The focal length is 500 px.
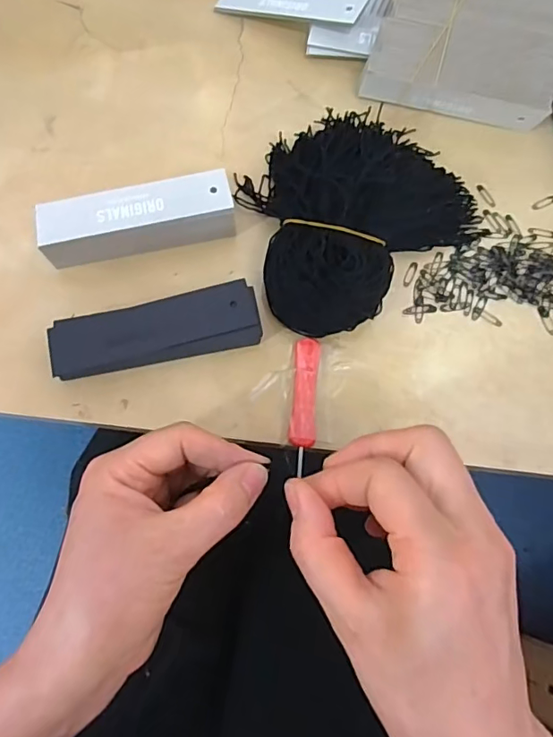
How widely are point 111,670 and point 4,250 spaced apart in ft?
0.859

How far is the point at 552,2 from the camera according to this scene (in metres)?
0.343

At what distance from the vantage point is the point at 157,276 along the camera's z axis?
0.327 meters

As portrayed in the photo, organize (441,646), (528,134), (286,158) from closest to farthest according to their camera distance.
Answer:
(441,646) → (286,158) → (528,134)

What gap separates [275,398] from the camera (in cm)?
31.2

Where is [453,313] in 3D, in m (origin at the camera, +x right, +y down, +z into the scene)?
(0.112, -0.037, 0.336)

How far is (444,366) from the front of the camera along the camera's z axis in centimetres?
32.6

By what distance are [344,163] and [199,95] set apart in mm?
142

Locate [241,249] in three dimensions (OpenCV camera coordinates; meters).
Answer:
(-0.025, -0.083, 0.337)

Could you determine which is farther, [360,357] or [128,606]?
[360,357]

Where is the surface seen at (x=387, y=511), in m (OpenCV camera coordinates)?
(0.042, 0.055, 0.214)

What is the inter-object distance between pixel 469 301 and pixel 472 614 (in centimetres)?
19.9

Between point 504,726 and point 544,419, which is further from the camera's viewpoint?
point 544,419

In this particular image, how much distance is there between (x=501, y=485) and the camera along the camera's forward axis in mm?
1061

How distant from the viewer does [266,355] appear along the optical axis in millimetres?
317

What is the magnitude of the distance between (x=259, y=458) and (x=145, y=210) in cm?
16.9

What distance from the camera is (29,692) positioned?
0.210 meters

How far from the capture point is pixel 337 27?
0.370 metres

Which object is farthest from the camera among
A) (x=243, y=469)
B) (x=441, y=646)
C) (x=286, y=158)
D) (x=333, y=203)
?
(x=286, y=158)

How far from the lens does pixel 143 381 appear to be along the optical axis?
0.310 meters

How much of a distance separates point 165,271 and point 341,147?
0.145 metres

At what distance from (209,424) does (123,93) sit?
0.272m

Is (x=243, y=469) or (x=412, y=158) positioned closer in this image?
(x=243, y=469)
